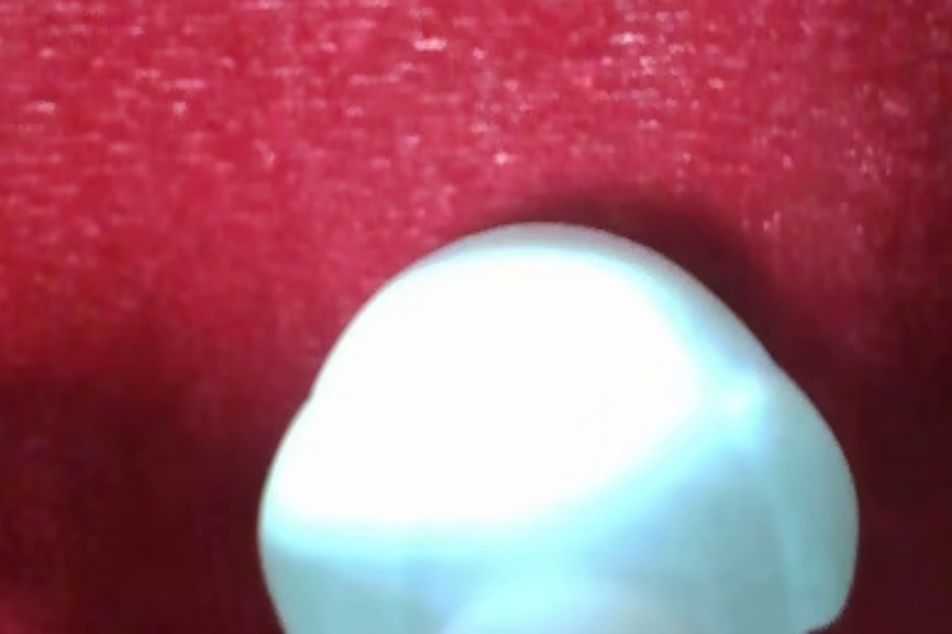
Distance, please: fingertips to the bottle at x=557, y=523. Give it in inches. 0.8
